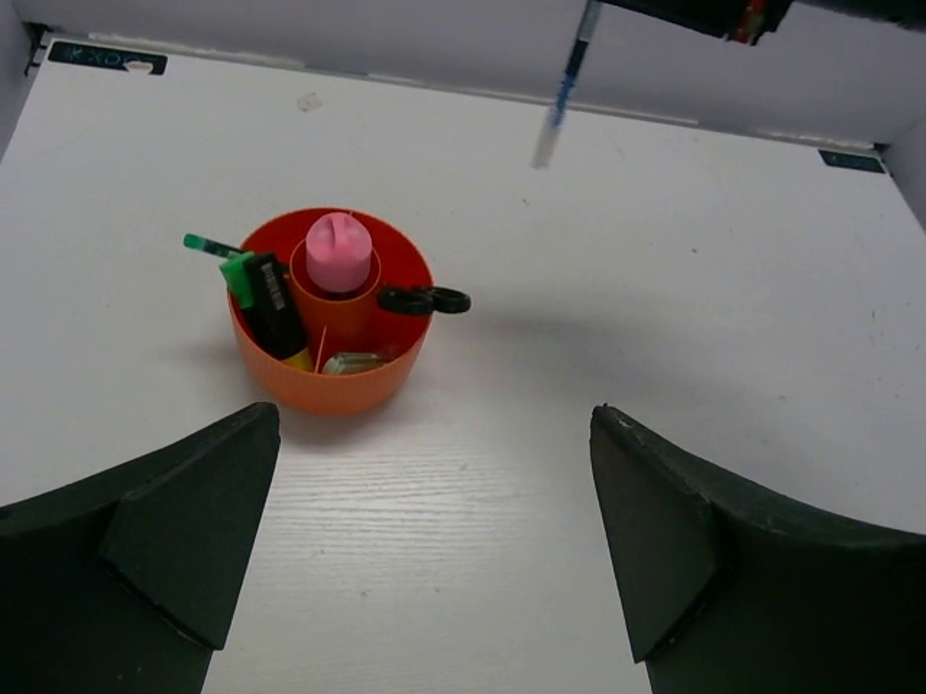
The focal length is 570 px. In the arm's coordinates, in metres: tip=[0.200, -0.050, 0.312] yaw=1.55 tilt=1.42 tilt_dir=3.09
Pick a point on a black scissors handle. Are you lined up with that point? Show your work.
Black scissors handle: pixel (420, 300)
Spot straight below the gripper: (341, 585)
Gap right in the image ~ 0.025 m
Gap up in the image ~ 0.163 m
Image right, in the arm's axes = (cos(yaw), sin(yaw)) = (cos(1.55), sin(1.55)) = (0.021, 1.000)
Image up, in the arm's axes = (-sin(yaw), cos(yaw)) = (-1.000, 0.021)
Move = gap right * image right + gap up * image up = 0.025 * (0.021, 1.000) + 0.163 * (-1.000, 0.021) = (-0.162, 0.028) m
Goal = tip + move = (0.200, -0.050) + (-0.162, 0.028) = (0.038, -0.022) m
Distance to move = sqrt((-0.162)**2 + 0.028**2) = 0.164 m
Lined up (within 0.02 m)? 0.164 >= 0.02, so no
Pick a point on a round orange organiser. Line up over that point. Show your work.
Round orange organiser: pixel (349, 324)
Spot straight below the gripper: (341, 585)
Gap right in the image ~ -0.019 m
Gap up in the image ~ 0.160 m
Image right, in the arm's axes = (cos(yaw), sin(yaw)) = (cos(1.55), sin(1.55)) = (0.021, 1.000)
Image up, in the arm's axes = (-sin(yaw), cos(yaw)) = (-1.000, 0.021)
Move = gap right * image right + gap up * image up = -0.019 * (0.021, 1.000) + 0.160 * (-1.000, 0.021) = (-0.160, -0.016) m
Goal = tip + move = (0.200, -0.050) + (-0.160, -0.016) = (0.040, -0.066) m
Distance to move = sqrt((-0.160)**2 + (-0.016)**2) = 0.161 m
Lined up before moving (within 0.02 m)? 0.161 >= 0.02, so no
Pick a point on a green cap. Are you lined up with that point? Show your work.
Green cap: pixel (233, 268)
Spot straight below the gripper: (341, 585)
Gap right in the image ~ -0.101 m
Gap up in the image ~ 0.182 m
Image right, in the arm's axes = (cos(yaw), sin(yaw)) = (cos(1.55), sin(1.55)) = (0.021, 1.000)
Image up, in the arm's axes = (-sin(yaw), cos(yaw)) = (-1.000, 0.021)
Move = gap right * image right + gap up * image up = -0.101 * (0.021, 1.000) + 0.182 * (-1.000, 0.021) = (-0.184, -0.097) m
Goal = tip + move = (0.200, -0.050) + (-0.184, -0.097) = (0.016, -0.147) m
Distance to move = sqrt((-0.184)**2 + (-0.097)**2) = 0.208 m
Lined up (within 0.02 m)? 0.208 >= 0.02, so no
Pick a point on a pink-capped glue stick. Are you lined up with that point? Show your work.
Pink-capped glue stick: pixel (339, 245)
Spot straight below the gripper: (341, 585)
Gap right in the image ~ -0.033 m
Gap up in the image ~ 0.178 m
Image right, in the arm's axes = (cos(yaw), sin(yaw)) = (cos(1.55), sin(1.55)) = (0.021, 1.000)
Image up, in the arm's axes = (-sin(yaw), cos(yaw)) = (-1.000, 0.021)
Move = gap right * image right + gap up * image up = -0.033 * (0.021, 1.000) + 0.178 * (-1.000, 0.021) = (-0.179, -0.029) m
Goal = tip + move = (0.200, -0.050) + (-0.179, -0.029) = (0.021, -0.079) m
Distance to move = sqrt((-0.179)**2 + (-0.029)**2) = 0.181 m
Lined up (within 0.02 m)? 0.181 >= 0.02, so no
